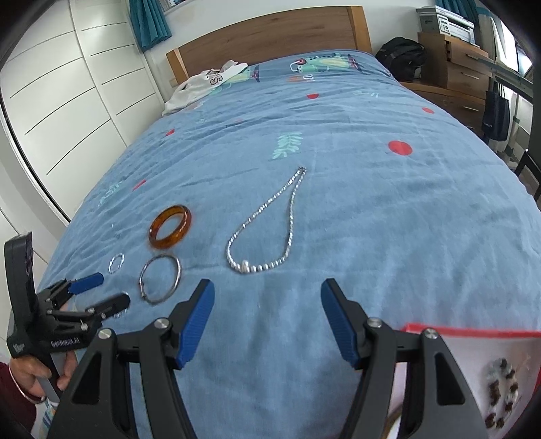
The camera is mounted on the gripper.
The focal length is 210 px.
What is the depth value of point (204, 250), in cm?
23.4 cm
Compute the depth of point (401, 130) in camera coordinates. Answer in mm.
316 mm
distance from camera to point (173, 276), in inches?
8.8 in
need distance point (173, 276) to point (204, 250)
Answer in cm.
4.9 cm
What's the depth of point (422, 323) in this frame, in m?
0.121 m
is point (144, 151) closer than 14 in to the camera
nope
